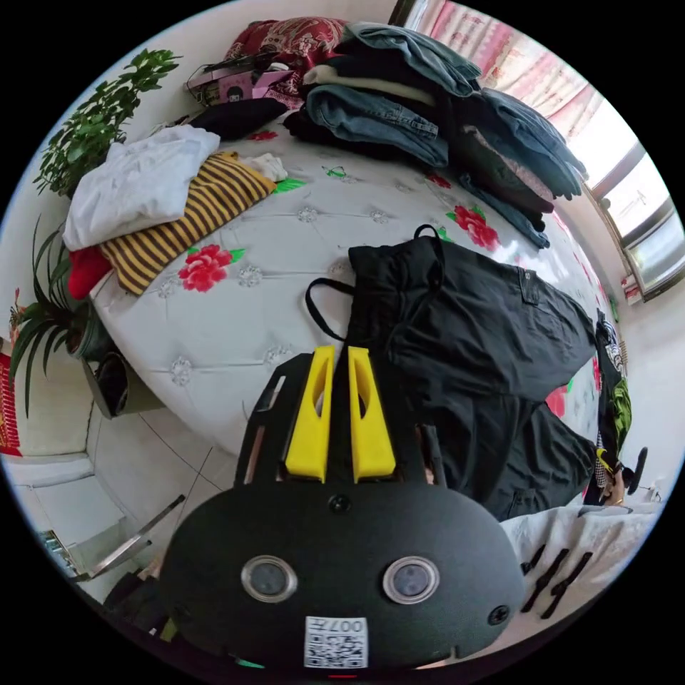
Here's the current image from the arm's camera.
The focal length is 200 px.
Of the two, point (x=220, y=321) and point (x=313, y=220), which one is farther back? Point (x=313, y=220).
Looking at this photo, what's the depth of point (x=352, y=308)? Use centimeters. 26.2 cm.
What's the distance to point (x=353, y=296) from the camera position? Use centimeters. 26.7 cm.
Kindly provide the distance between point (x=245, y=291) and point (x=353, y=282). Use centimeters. 15.1 cm.
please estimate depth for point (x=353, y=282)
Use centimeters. 27.8 cm.
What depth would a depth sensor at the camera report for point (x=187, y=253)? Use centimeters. 24.3 cm.
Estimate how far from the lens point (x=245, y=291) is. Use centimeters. 24.6 cm.
